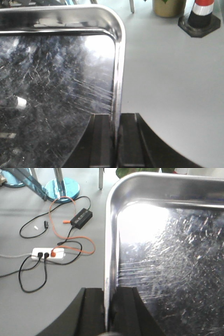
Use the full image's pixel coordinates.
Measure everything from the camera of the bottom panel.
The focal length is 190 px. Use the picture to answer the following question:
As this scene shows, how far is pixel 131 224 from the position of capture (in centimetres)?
20.1

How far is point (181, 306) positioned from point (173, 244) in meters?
0.057

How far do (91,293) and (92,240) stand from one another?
1381mm

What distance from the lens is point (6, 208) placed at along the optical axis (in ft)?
5.474

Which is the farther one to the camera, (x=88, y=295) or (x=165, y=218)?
(x=165, y=218)

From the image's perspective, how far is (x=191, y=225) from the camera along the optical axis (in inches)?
7.78

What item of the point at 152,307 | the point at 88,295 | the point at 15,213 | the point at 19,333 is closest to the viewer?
the point at 88,295

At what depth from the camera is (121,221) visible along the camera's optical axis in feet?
0.665

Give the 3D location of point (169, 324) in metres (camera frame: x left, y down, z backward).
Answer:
(-0.048, 0.061, -0.170)

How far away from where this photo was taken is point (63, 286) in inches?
47.75

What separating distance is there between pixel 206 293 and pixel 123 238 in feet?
0.305

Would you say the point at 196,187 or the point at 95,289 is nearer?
the point at 95,289

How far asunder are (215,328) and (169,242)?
0.284 ft

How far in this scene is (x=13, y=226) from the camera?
1.528m

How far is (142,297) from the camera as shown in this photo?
0.595ft

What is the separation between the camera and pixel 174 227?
19.4 cm

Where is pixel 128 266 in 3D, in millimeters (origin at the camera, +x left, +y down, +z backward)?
(-15, 13, -183)
